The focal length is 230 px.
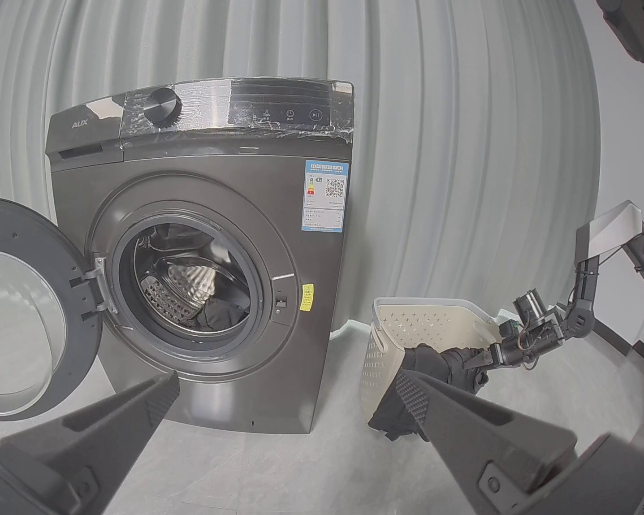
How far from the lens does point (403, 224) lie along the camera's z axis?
96.2 cm

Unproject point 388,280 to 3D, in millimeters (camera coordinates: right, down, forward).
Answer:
(304, 103, 1055)

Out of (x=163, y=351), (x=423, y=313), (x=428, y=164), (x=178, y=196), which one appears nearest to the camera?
(x=178, y=196)

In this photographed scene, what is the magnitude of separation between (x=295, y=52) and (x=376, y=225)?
76.1 centimetres

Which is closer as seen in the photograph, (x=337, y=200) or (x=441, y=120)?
(x=337, y=200)

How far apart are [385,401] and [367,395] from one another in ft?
0.490

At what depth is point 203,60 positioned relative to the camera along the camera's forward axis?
61.5cm

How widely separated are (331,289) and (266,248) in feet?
0.441

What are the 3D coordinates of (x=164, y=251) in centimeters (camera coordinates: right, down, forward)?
(-49.9, -2.0, 63.5)

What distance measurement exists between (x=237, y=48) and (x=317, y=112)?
2.391 ft

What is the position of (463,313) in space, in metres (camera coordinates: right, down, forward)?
(0.495, 0.189, 0.748)

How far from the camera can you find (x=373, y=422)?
1.814 feet

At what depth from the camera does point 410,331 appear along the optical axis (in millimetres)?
770

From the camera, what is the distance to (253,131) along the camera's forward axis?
0.989 feet

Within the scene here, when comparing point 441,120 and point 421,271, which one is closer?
point 441,120

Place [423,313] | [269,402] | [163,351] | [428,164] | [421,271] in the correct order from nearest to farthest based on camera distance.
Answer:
[163,351] → [269,402] → [423,313] → [428,164] → [421,271]

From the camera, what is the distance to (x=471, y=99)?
0.825 meters

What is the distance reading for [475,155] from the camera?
3.016ft

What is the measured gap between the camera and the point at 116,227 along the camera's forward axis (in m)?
0.328

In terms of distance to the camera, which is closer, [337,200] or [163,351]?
[337,200]

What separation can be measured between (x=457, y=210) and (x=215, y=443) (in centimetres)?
129.0

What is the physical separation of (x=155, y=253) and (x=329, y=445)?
80.1cm

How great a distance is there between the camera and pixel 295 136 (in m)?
0.314
